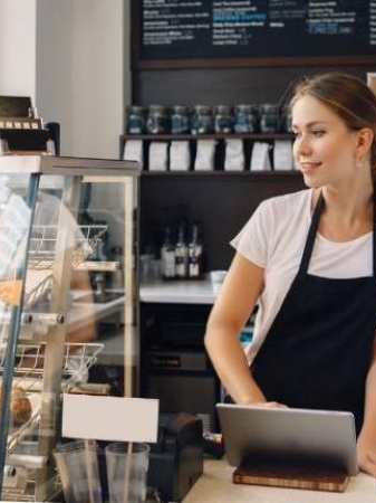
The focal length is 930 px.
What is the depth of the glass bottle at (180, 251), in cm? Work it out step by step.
Endpoints: (181, 224), (181, 278)
Real span ≈ 26.8 cm
Span in the image = 278 - 224 = 54 px
Depth = focal length × real span / span in the image = 930 × 26.8 / 54 = 461.6 cm
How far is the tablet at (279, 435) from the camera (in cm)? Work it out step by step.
Endpoints: (221, 434), (356, 443)
Real span ≈ 23.8 cm
Span in the image = √((356 - 221)² + (443 - 434)²) = 135 px
Depth = focal length × real span / span in the image = 930 × 23.8 / 135 = 164.0 cm
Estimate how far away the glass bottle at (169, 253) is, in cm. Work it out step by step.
Endpoints: (167, 227), (168, 279)
Real span ≈ 25.7 cm
Span in the image = √((168 - 167)² + (279 - 227)²) = 52 px
Depth = focal length × real span / span in the image = 930 × 25.7 / 52 = 459.6 cm
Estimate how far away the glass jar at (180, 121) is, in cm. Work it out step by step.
Endpoints: (180, 105), (180, 134)
Real span ≈ 14.3 cm
Span in the image = 134 - 105 = 29 px
Depth = focal length × real span / span in the image = 930 × 14.3 / 29 = 458.6 cm
